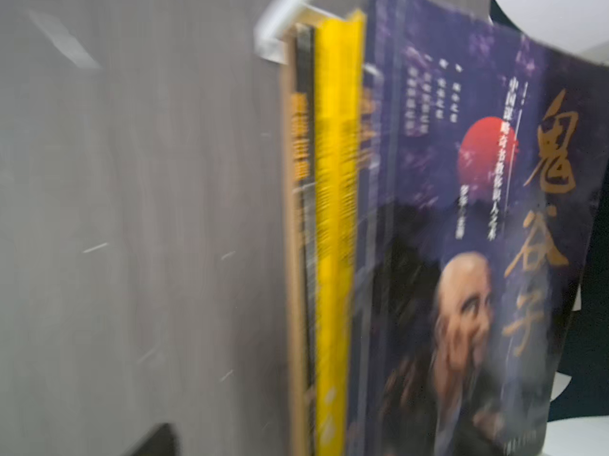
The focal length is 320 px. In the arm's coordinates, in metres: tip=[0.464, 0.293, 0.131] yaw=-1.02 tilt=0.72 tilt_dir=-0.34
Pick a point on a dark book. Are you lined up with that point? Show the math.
Dark book: at (496, 113)
Where the gripper would land if it went straight down: (204, 340)
Gap right in the picture ≈ 0.102 m
Gap up in the picture ≈ 0.109 m
Picture right, in the arm's axes = (cos(yaw), sin(yaw)) = (cos(-1.02), sin(-1.02)) = (0.523, -0.852)
Picture up, in the arm's axes = (-sin(yaw), cos(yaw)) = (0.852, 0.523)
Move = gap right * picture right + gap up * picture up = 0.102 * (0.523, -0.852) + 0.109 * (0.852, 0.523) = (0.146, -0.030) m
Goal = tip + move = (0.464, 0.293) + (0.146, -0.030) = (0.610, 0.263) m
Distance to move = sqrt(0.146^2 + (-0.030)^2) = 0.149 m
Lined up (within 0.02 m)? 0.149 >= 0.02, so no
